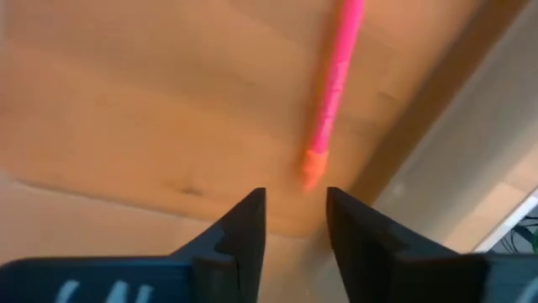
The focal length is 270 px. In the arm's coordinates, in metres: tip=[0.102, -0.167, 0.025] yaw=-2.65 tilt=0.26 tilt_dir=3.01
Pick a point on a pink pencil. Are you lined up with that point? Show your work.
Pink pencil: at (314, 165)
Spot straight below the gripper: (280, 156)
Gap right in the picture ≈ 0.018 m
Gap up in the picture ≈ -0.007 m
Picture right, in the arm's axes = (cos(yaw), sin(yaw)) = (cos(-2.65), sin(-2.65)) = (-0.882, -0.472)
Picture up, in the arm's axes = (-sin(yaw), cos(yaw)) = (0.472, -0.882)
Move = gap right × picture right + gap up × picture up = 0.018 × (-0.882, -0.472) + (-0.007) × (0.472, -0.882) = (-0.019, -0.002) m
Goal = tip + move = (0.102, -0.167) + (-0.019, -0.002) = (0.083, -0.169) m
Length of the move = √((-0.019)² + (-0.002)²) = 0.019 m
Lined up (within 0.02 m)? 0.019 < 0.02, so yes
